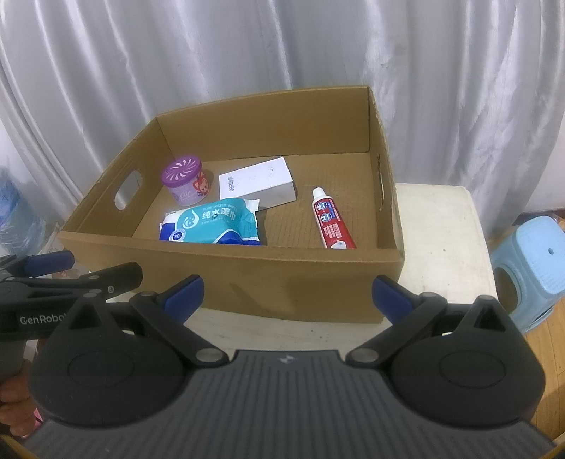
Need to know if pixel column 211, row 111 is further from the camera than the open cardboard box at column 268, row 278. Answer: yep
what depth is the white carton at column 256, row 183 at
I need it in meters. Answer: 0.308 m, roughly.
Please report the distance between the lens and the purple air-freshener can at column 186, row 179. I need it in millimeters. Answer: Looks like 365 mm.
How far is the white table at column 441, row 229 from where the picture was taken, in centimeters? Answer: 28.5 cm or so.
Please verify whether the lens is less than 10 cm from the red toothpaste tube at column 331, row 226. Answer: nope
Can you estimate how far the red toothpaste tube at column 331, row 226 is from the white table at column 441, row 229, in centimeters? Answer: Estimated: 14.1 cm.
